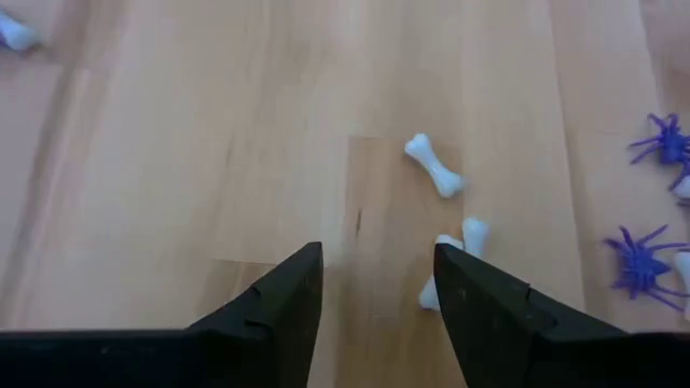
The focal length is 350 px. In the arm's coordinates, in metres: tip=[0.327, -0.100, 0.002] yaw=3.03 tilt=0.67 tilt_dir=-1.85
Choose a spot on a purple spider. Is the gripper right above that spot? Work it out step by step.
Purple spider: pixel (640, 267)
Where the gripper would land: (375, 261)
Offset right in the picture ≈ 0.098 m
Offset up in the picture ≈ -0.001 m
Picture right, in the arm's axes = (cos(yaw), sin(yaw)) = (cos(3.03), sin(3.03)) = (-0.994, 0.111)
Picture up, in the arm's axes = (-sin(yaw), cos(yaw)) = (-0.111, -0.994)
Move = offset right × picture right + offset up × picture up = 0.098 × (-0.994, 0.111) + (-0.001) × (-0.111, -0.994) = (-0.097, 0.012) m
New position = tip + move = (0.327, -0.100) + (-0.097, 0.012) = (0.230, -0.088) m
Distance to move = √((-0.097)² + 0.012²) = 0.098 m
Lined up (within 0.02 m)? 0.098 ≥ 0.02, so no
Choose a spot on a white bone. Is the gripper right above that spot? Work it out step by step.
White bone: pixel (475, 227)
Where the gripper would land: (375, 261)
Offset right in the picture ≈ 0.036 m
Offset up in the picture ≈ 0.012 m
Picture right, in the arm's axes = (cos(yaw), sin(yaw)) = (cos(3.03), sin(3.03)) = (-0.994, 0.111)
Picture up, in the arm's axes = (-sin(yaw), cos(yaw)) = (-0.111, -0.994)
Move = offset right × picture right + offset up × picture up = 0.036 × (-0.994, 0.111) + 0.012 × (-0.111, -0.994) = (-0.037, -0.008) m
New position = tip + move = (0.327, -0.100) + (-0.037, -0.008) = (0.290, -0.108) m
Distance to move = √((-0.037)² + (-0.008)²) = 0.038 m
Lined up (within 0.02 m)? 0.038 ≥ 0.02, so no
